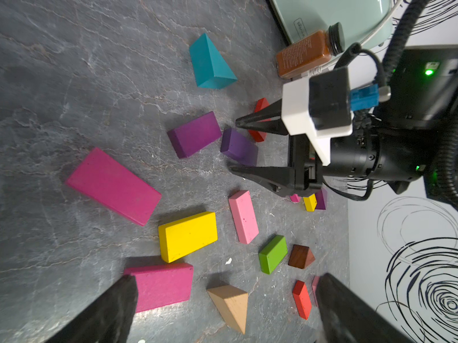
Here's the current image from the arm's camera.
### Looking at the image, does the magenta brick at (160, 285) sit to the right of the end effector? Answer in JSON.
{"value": false}

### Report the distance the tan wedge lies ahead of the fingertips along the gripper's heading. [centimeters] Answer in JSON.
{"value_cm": 5.8}

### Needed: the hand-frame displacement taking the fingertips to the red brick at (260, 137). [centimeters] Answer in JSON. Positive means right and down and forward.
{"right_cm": 5.4, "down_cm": -0.3, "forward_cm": 22.0}

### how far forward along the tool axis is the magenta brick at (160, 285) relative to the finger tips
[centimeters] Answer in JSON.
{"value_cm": 4.2}

